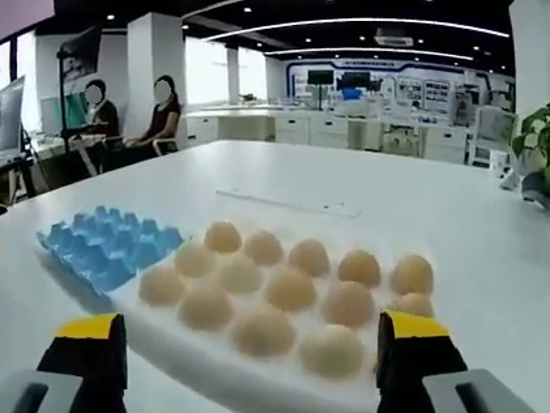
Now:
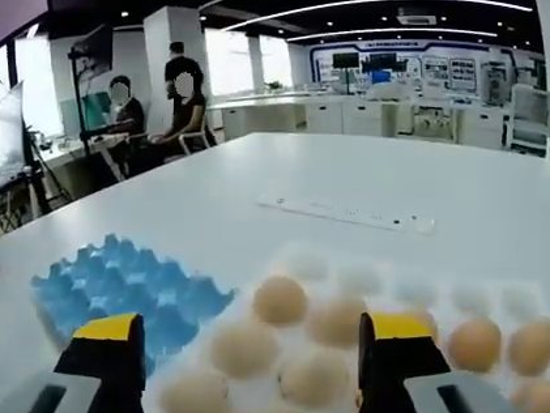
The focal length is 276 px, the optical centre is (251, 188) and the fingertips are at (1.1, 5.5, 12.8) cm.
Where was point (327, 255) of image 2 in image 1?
[267, 224]
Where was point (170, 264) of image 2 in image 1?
[148, 222]
